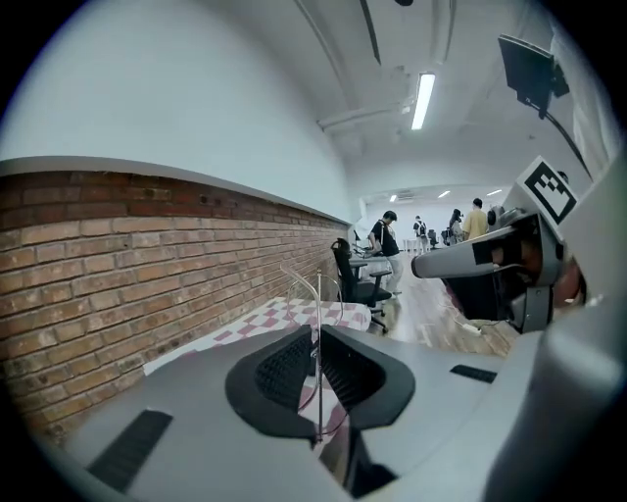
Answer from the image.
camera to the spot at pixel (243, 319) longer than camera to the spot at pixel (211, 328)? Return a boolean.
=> true
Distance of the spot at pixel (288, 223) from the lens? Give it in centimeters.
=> roughly 122.2 cm
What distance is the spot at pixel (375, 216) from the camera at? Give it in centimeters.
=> roughly 603.6 cm
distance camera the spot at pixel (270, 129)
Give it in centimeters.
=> roughly 81.1 cm
